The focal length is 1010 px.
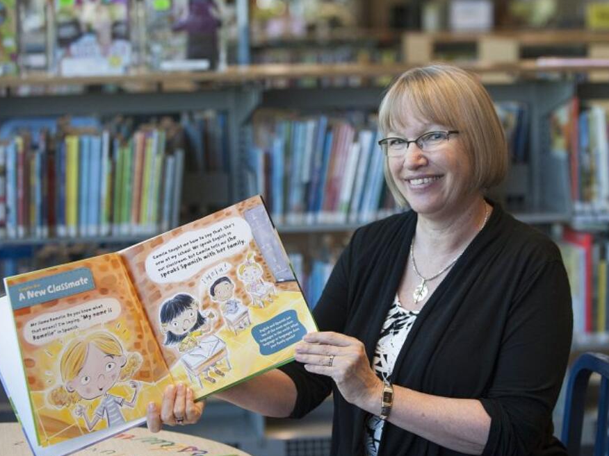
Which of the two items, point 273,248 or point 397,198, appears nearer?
point 273,248

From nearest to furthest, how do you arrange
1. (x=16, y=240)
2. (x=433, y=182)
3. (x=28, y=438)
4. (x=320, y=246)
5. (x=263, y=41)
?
1. (x=28, y=438)
2. (x=433, y=182)
3. (x=16, y=240)
4. (x=320, y=246)
5. (x=263, y=41)

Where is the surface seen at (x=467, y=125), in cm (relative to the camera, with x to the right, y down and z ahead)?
(33, -21, 202)

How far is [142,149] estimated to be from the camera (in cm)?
367

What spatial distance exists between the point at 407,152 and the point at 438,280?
284mm

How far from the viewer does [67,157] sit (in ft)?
12.1

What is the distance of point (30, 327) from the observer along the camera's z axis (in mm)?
1674

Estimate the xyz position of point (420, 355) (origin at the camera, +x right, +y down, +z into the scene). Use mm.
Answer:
(229, 250, 1988)

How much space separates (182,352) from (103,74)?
2.09 m

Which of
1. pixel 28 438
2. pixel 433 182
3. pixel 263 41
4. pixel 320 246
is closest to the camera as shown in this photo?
pixel 28 438

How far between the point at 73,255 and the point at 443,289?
90.6 inches

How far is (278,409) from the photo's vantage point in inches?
81.7

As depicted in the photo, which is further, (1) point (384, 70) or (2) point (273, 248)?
(1) point (384, 70)

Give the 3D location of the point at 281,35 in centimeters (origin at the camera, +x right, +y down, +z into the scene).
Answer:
(-25, -217, 1139)

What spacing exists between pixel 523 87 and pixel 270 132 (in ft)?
3.38

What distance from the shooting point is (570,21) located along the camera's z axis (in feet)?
35.4

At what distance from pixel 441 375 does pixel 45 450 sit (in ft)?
2.47

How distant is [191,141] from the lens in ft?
12.8

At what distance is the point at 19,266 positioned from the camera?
3899 mm

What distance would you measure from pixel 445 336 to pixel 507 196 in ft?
7.17

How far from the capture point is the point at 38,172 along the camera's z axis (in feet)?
12.1

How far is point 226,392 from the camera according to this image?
2.00 m

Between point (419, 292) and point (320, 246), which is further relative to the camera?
point (320, 246)
